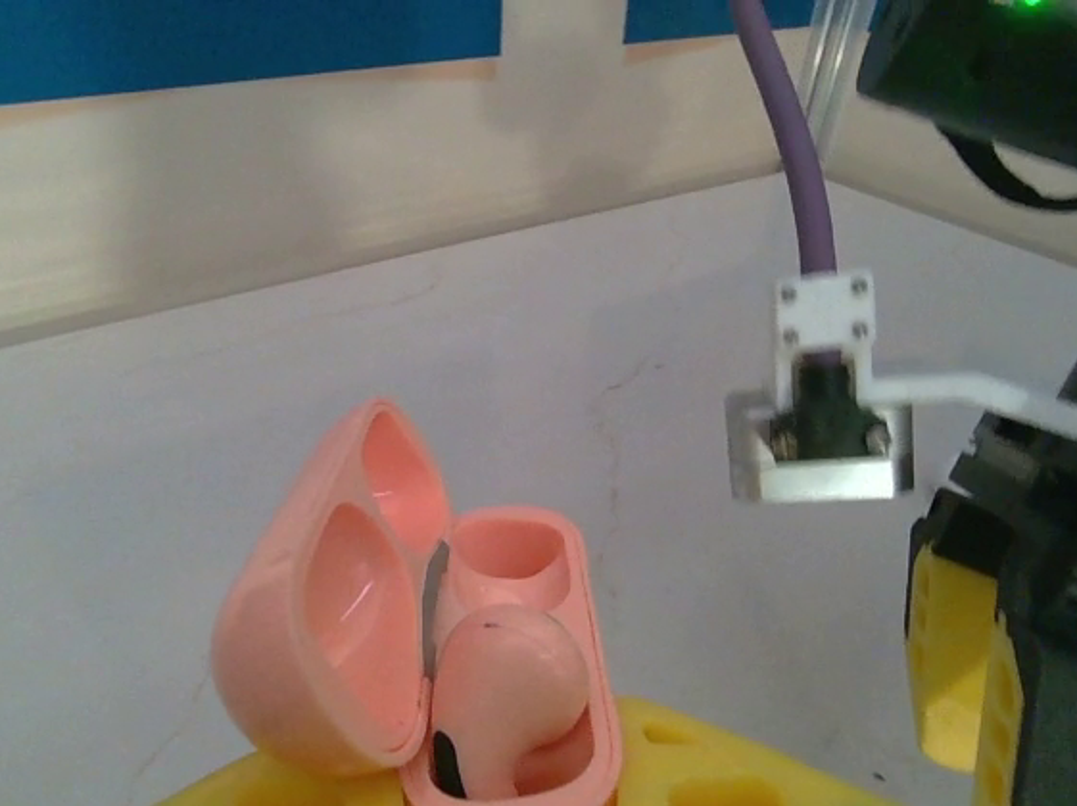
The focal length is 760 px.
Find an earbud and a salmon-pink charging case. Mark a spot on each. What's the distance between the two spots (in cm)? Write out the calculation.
Earbud: pixel (509, 695), depth ≈ 6.8 cm
Salmon-pink charging case: pixel (331, 682), depth ≈ 6.0 cm
Offset across the image ≈ 1.5 cm
Depth offset = 6.8 - 6.0 = 0.8 cm
Total distance = √(offset across the image² + depth offset²) = √(1.5² + 0.8²) = 1.7 cm
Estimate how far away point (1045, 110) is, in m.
0.14
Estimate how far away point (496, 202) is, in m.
0.65
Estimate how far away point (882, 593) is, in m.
0.32
